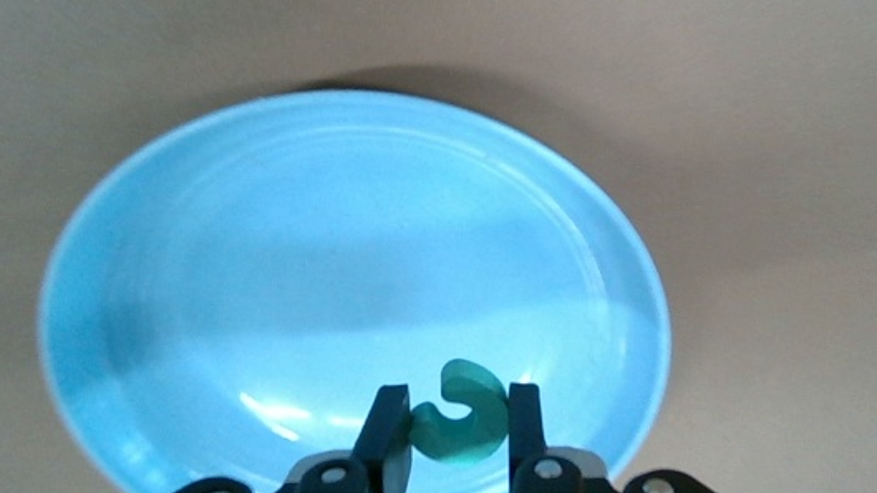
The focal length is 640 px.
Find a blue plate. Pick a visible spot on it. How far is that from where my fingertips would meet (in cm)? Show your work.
Where the fingertips would meet: pixel (458, 423), depth: about 16.4 cm
Blue plate: pixel (300, 251), depth: about 21.3 cm
Forward = object depth - fingertip depth = 21.3 - 16.4 = 4.9 cm
Right of the fingertips: about -5.5 cm
Down from the fingertips: about -3.8 cm
Total distance = sqrt(forward^2 + right^2 + down^2) = sqrt(4.9^2 + (-5.5)^2 + (-3.8)^2) = 8.3 cm
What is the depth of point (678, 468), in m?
0.274
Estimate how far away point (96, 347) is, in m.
0.208
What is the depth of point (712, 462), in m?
0.274
